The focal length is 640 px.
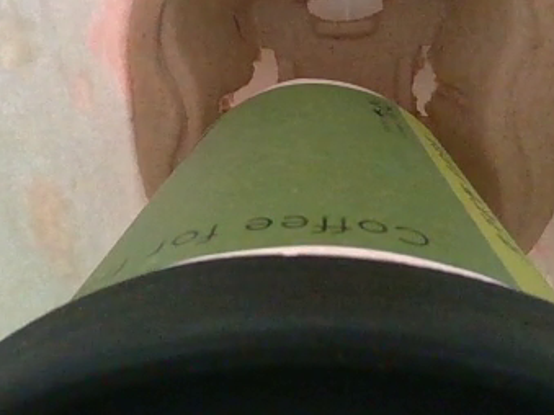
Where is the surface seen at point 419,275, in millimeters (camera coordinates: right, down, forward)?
(13, 6, 58)

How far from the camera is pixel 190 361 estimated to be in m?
0.053

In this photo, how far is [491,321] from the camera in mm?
56

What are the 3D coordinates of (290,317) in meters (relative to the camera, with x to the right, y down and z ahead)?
(0.001, 0.009, 0.052)

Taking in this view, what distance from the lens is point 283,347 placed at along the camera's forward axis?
0.169ft

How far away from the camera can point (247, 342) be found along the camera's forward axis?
0.170 feet

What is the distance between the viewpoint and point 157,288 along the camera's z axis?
0.058 metres

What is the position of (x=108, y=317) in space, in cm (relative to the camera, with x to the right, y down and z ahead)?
(-1.5, 1.0, 5.7)

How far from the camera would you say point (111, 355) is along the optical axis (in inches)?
2.18

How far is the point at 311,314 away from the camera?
0.053 metres

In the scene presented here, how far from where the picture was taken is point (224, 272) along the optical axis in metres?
0.058

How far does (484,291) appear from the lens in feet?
0.192
